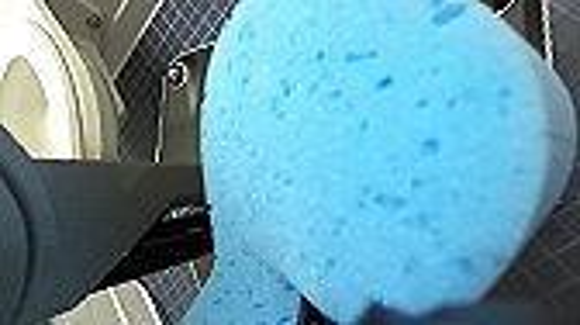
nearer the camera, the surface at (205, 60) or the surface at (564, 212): The surface at (564, 212).
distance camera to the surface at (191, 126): 0.597 meters.
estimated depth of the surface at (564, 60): 0.356 meters.
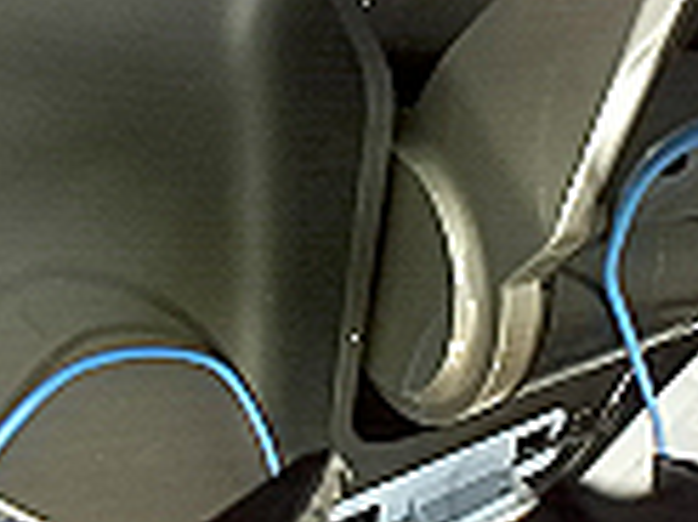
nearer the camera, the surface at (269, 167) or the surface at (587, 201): The surface at (587, 201).
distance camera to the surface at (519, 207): 0.149 meters.
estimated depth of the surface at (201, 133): 0.185 meters.
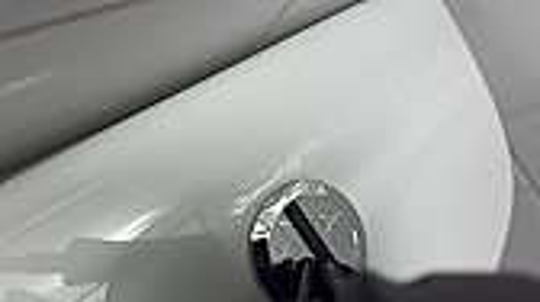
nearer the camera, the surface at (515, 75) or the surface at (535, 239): The surface at (515, 75).
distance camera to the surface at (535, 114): 0.245 meters.
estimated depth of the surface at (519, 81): 0.245 meters.
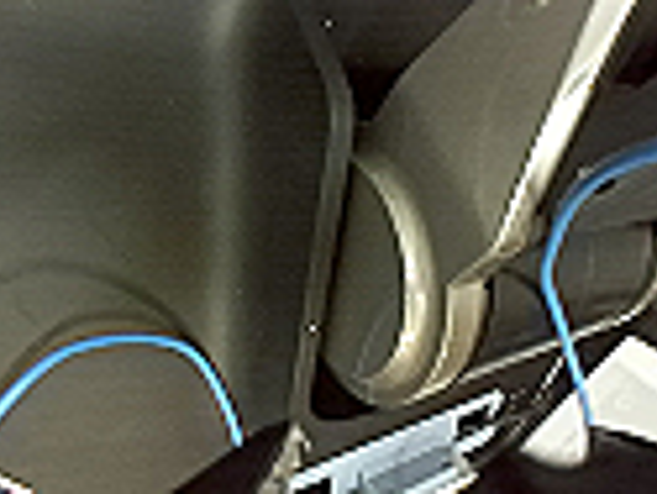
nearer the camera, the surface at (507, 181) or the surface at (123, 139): The surface at (507, 181).
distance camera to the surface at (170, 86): 0.179 meters.
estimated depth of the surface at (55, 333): 0.188 meters.
